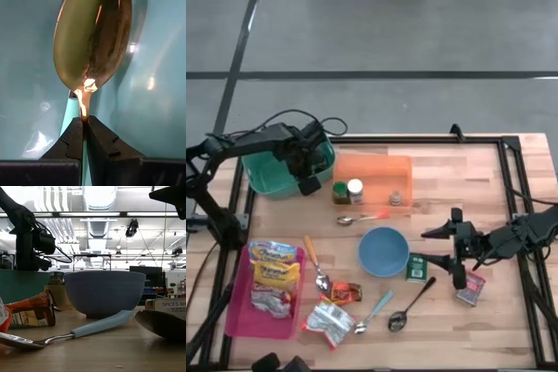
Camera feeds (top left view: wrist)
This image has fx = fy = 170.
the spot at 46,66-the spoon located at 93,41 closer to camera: the spoon located at 93,41
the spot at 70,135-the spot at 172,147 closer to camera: the spot at 70,135
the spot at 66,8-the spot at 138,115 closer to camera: the spot at 66,8
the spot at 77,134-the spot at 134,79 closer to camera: the spot at 77,134
